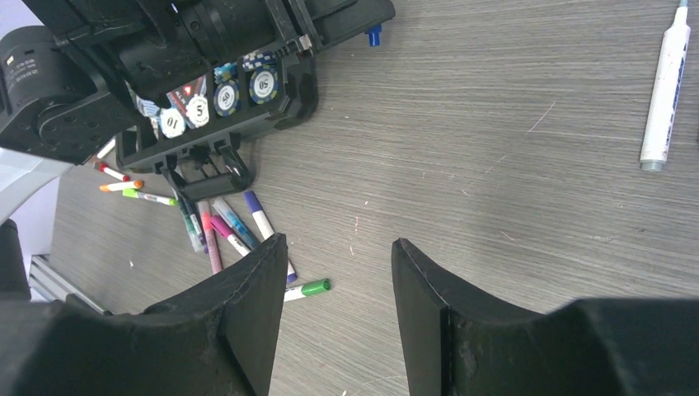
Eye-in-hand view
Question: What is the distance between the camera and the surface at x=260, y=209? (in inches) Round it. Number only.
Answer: 17

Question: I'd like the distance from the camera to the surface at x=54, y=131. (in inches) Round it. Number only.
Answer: 9

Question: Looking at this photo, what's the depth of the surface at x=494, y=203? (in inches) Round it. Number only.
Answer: 11

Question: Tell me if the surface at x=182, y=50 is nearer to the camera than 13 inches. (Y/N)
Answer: Y

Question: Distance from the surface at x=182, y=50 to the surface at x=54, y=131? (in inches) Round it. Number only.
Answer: 4

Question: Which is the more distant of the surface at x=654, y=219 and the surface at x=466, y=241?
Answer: surface at x=466, y=241

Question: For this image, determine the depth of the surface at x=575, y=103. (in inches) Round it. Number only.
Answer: 10

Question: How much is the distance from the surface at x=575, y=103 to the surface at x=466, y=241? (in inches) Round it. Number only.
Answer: 5

